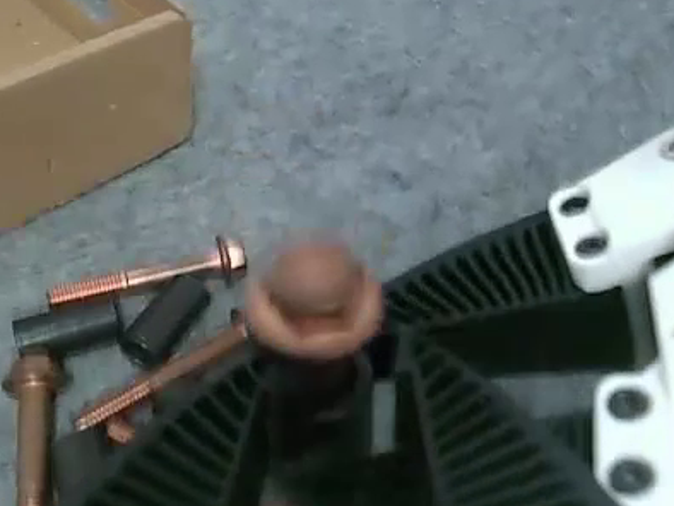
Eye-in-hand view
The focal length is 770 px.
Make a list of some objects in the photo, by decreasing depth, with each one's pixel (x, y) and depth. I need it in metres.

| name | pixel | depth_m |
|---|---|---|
| black plastic cylinder | [173, 311] | 0.277 |
| black plastic cylinder | [77, 327] | 0.270 |
| black plastic cylinder | [77, 457] | 0.238 |

